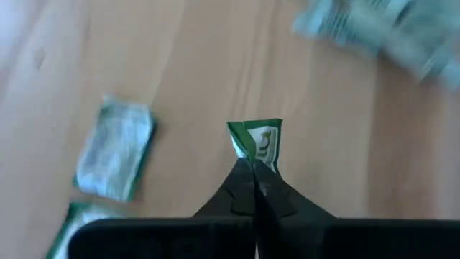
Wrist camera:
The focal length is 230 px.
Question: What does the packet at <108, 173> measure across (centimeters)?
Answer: Looks like 3.4 cm.

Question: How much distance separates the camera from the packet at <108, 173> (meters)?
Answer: Close to 0.130 m.

